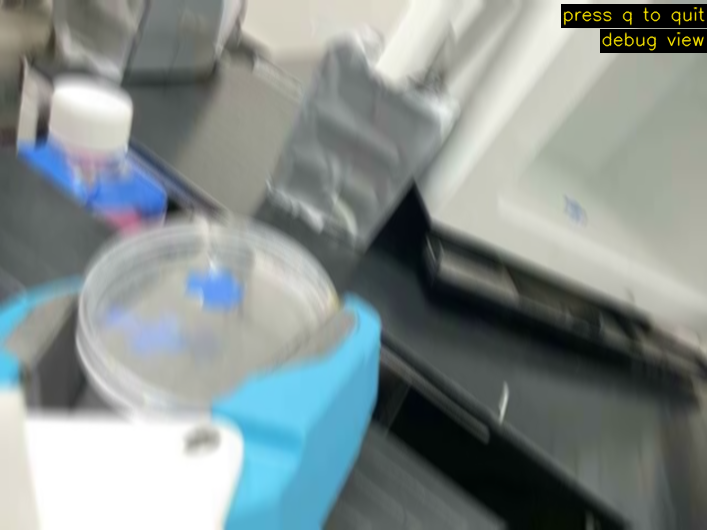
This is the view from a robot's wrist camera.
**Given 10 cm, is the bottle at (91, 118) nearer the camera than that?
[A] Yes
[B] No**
B

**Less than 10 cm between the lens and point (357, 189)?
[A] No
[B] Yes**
A

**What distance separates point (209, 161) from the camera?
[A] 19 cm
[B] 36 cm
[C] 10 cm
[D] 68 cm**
B

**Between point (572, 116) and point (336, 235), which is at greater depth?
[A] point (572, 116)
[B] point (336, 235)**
A

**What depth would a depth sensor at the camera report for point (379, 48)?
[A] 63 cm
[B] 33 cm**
B

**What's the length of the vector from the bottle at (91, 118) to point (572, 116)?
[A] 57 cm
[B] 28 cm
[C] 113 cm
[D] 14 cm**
A

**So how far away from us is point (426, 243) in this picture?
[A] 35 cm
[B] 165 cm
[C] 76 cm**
A

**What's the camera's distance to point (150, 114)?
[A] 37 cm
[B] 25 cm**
A

